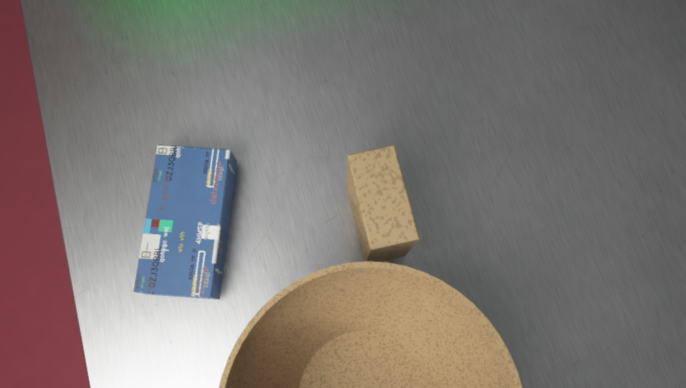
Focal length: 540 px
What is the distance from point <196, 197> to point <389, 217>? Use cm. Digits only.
13.7
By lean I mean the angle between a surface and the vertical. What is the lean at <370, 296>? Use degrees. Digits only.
23
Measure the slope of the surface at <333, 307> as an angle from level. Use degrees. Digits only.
65
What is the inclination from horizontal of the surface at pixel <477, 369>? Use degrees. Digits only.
69
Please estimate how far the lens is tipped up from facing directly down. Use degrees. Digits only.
14
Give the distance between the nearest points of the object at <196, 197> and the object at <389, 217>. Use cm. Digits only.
8.1
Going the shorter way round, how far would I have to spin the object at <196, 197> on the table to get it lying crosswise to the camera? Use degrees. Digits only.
86
